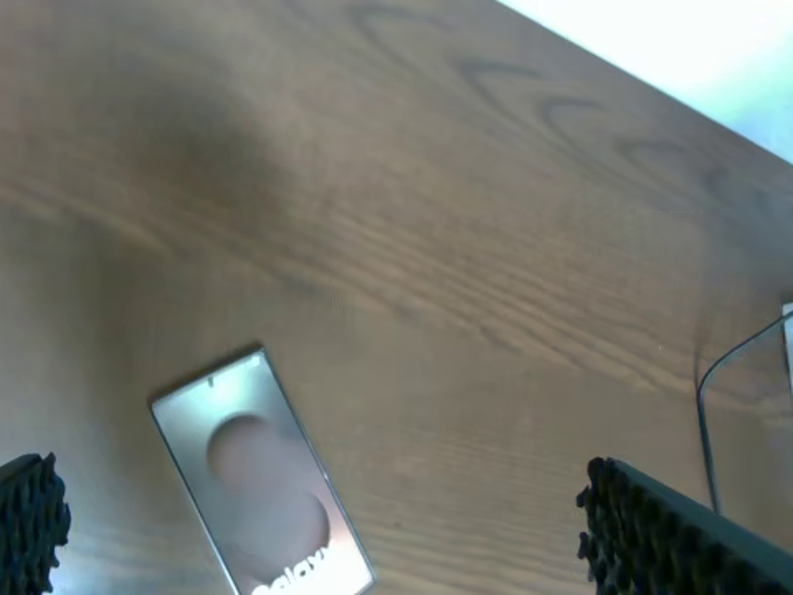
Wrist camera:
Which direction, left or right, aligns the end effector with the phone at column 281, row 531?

left

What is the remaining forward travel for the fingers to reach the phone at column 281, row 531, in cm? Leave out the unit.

15.6

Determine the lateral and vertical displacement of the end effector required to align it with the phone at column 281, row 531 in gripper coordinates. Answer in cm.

left 3.1 / down 19.5

